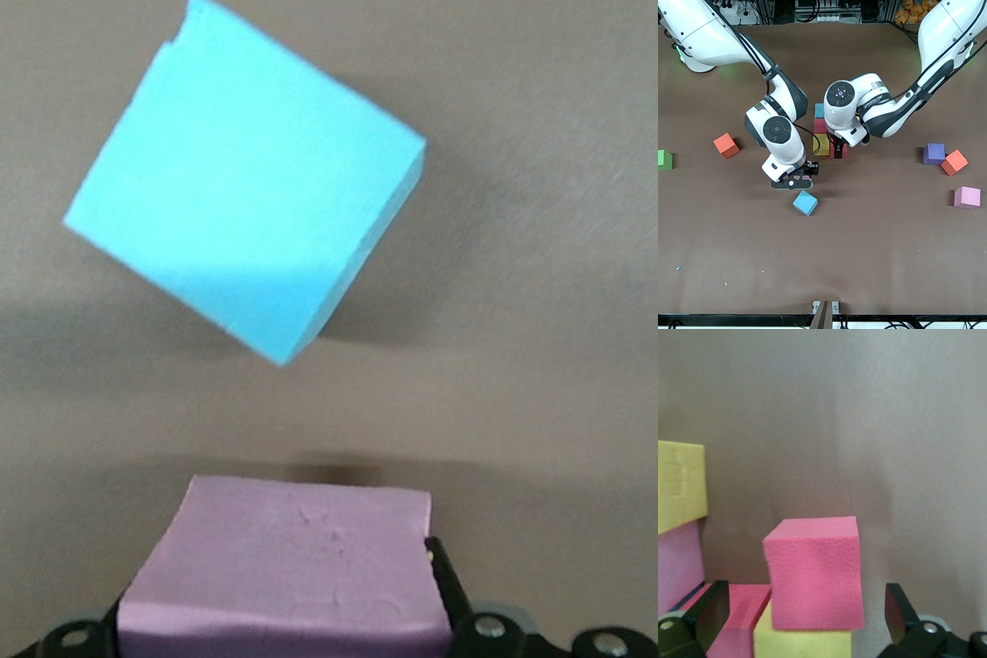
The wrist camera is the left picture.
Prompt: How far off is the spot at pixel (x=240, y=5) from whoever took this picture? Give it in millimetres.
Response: 193 millimetres

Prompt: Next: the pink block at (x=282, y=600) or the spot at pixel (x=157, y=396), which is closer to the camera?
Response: the pink block at (x=282, y=600)

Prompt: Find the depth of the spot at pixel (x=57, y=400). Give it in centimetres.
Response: 21.1 centimetres

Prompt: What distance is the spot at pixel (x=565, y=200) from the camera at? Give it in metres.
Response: 0.189 metres

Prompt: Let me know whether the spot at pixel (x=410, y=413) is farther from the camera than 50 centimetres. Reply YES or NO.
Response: NO

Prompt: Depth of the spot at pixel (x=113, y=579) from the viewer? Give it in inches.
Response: 8.5 inches

